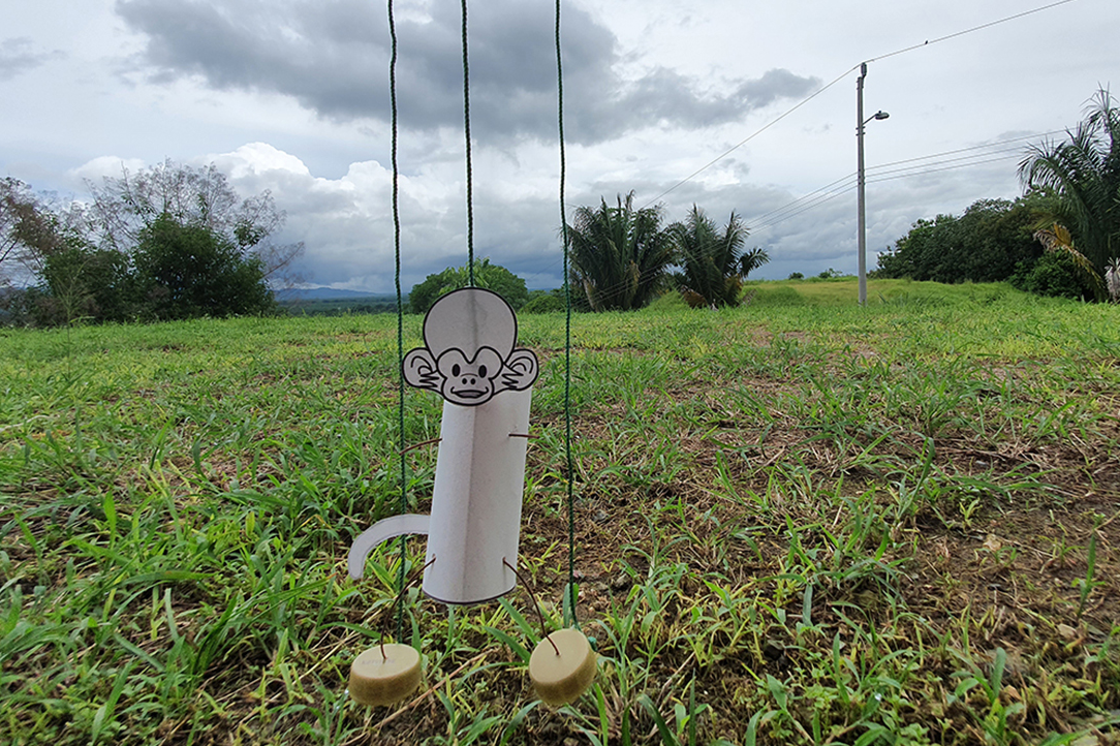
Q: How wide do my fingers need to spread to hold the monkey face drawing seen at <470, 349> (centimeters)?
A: 5.8
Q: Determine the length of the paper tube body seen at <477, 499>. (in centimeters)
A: 9.8
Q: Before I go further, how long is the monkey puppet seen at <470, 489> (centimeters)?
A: 19.3
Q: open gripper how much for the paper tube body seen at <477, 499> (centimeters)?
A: 4.1
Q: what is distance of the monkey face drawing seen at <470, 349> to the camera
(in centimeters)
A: 31.8
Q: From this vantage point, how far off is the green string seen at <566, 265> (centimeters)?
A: 35.1
